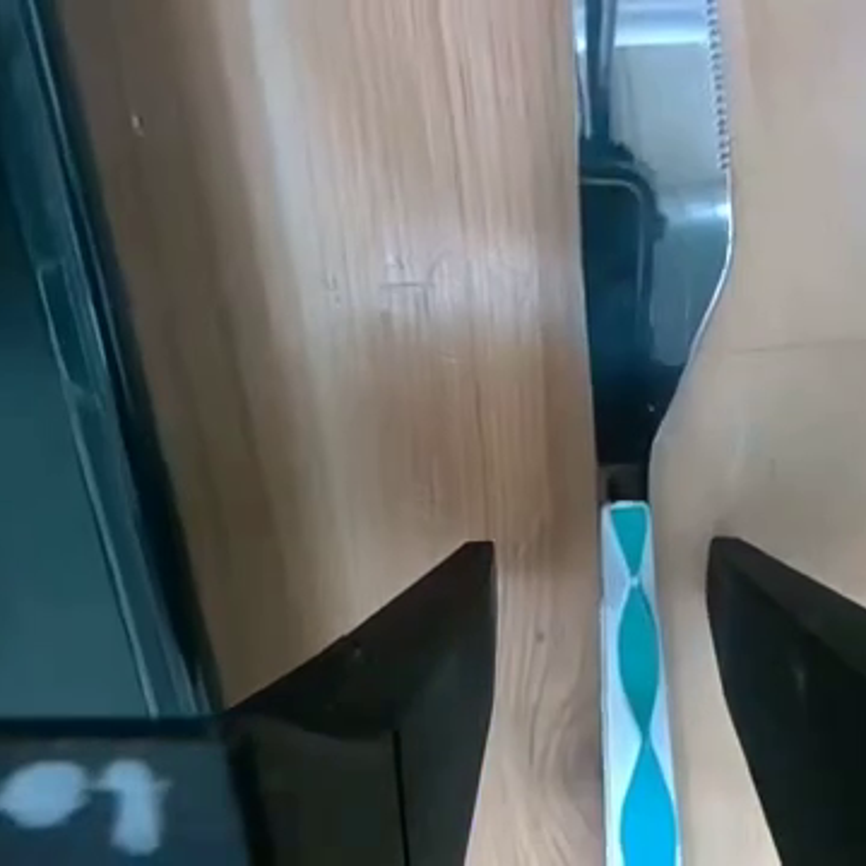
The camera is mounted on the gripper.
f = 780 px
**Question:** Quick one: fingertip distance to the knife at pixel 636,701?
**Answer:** roughly 2.6 cm

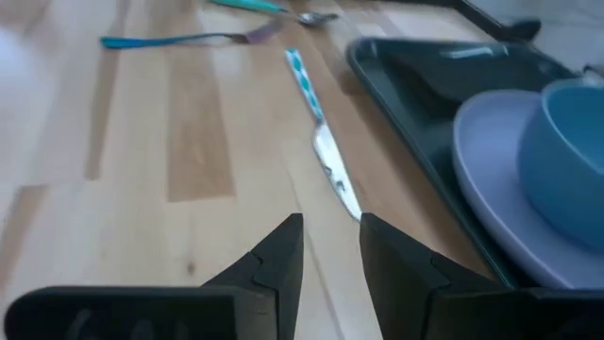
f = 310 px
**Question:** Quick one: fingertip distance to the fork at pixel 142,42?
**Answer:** roughly 31.9 cm

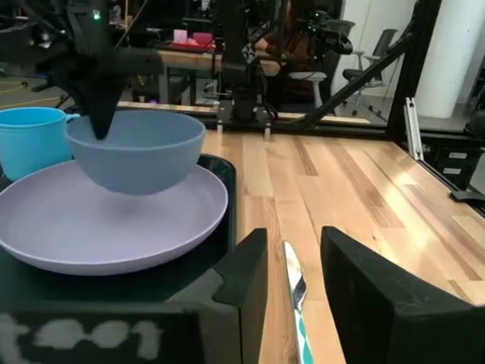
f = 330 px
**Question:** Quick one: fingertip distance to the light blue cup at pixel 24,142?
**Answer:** roughly 43.9 cm

